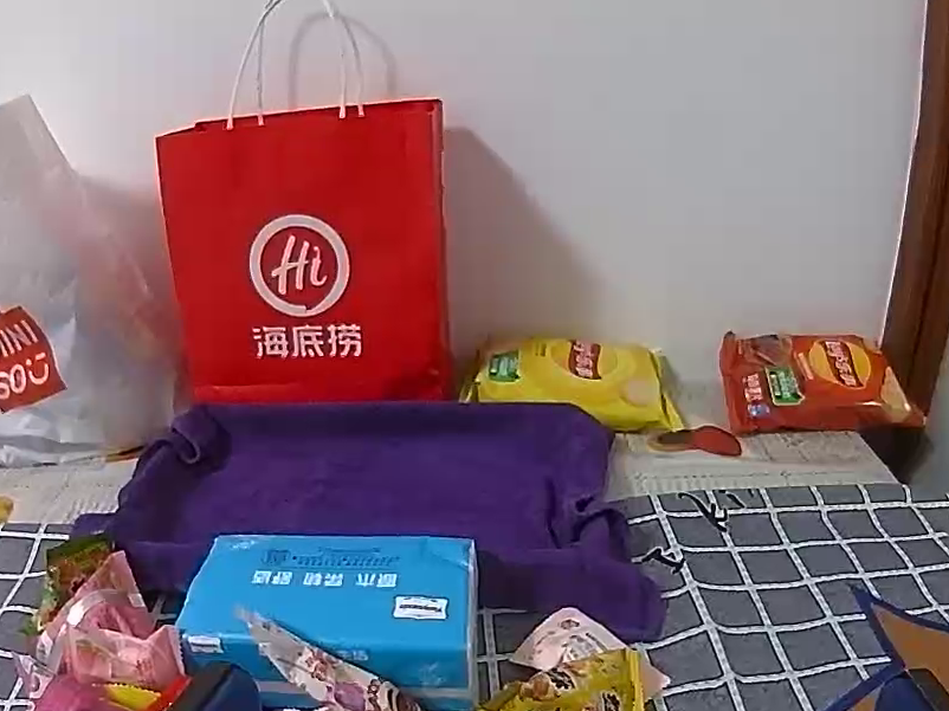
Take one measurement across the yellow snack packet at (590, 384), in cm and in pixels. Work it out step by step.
Physical size: about 16.9 cm
Endpoints: (473, 370), (666, 393)
Apparent size = sqrt((666 - 473)^2 + (393 - 370)^2) = 194 px
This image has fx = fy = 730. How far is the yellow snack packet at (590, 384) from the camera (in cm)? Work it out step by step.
Distance = focal length * physical size / apparent size = 730 * 16.9 / 194 = 63.6 cm
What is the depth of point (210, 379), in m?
0.578
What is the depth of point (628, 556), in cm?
46.5
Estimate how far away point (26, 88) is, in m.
0.492
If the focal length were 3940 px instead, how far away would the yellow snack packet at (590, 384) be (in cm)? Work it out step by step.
Distance = focal length * physical size / apparent size = 3940 * 16.9 / 194 = 343.2 cm
